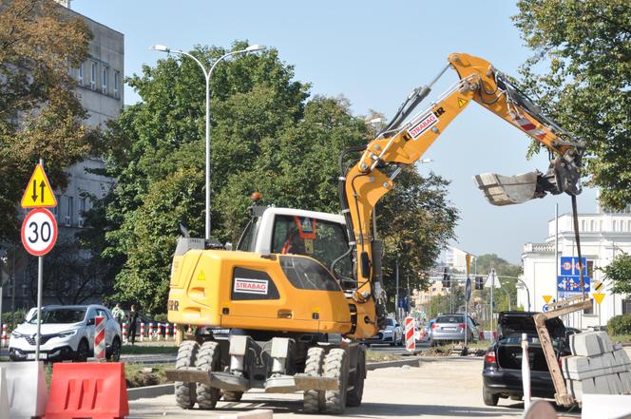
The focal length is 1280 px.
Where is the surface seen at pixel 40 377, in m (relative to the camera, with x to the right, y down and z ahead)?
(-3.15, 1.93, 14.71)

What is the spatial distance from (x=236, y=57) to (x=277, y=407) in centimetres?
4956

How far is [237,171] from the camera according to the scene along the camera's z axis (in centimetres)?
6009

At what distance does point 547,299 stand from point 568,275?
18.1ft

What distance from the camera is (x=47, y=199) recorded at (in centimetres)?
1936

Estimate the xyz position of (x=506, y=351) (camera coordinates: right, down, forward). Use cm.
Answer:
(313, 233, 2111)

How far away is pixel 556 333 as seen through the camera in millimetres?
21453

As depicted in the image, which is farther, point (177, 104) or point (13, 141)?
point (177, 104)

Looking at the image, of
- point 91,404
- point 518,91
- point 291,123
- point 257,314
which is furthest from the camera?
point 291,123

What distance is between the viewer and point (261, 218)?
63.6 feet

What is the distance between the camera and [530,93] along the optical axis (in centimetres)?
3553

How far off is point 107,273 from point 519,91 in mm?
51343

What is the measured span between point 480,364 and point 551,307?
1863 cm

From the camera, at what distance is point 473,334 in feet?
202

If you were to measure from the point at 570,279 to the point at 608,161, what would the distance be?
1073 centimetres

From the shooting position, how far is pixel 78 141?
36.5 metres

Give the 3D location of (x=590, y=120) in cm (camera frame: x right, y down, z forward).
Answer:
(717, -233, 3344)

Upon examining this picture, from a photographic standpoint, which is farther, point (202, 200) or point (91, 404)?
point (202, 200)

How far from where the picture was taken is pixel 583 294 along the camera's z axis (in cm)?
2070

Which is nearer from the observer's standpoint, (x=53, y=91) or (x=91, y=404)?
(x=91, y=404)

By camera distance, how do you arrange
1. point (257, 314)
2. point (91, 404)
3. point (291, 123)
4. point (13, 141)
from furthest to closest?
point (291, 123) > point (13, 141) > point (257, 314) > point (91, 404)

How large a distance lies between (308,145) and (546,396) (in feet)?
130

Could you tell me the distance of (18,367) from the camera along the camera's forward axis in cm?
1467
